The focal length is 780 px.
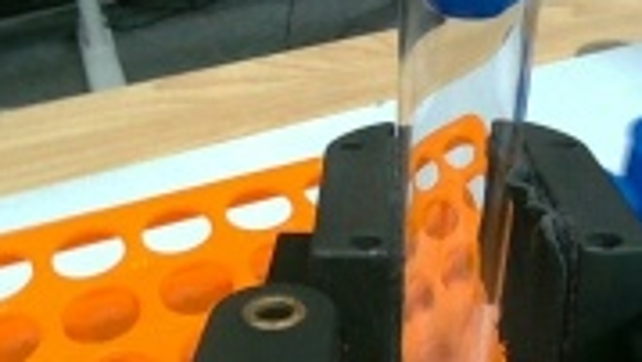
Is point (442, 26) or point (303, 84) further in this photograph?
point (303, 84)

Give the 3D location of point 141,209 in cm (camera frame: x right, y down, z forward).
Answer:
(-4.8, 0.8, 21.5)

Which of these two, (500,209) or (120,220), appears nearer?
(500,209)

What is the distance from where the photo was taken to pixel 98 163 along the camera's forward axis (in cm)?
35.0

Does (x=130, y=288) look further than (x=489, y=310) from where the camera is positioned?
Yes

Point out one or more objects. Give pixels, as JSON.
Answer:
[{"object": "clear test tube", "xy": [460, 256]}]

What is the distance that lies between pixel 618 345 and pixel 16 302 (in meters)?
0.155

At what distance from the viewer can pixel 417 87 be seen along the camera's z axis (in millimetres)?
71

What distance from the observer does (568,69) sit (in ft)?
1.191

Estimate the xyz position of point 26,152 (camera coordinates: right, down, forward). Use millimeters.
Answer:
(-131, -13, 358)

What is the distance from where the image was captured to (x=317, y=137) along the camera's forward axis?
32.4cm

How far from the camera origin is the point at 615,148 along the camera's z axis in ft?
1.023

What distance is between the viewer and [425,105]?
71 mm

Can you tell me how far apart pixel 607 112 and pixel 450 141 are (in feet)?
0.934

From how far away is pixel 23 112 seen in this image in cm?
38.5

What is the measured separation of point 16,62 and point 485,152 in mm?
1767

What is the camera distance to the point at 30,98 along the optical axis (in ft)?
5.190
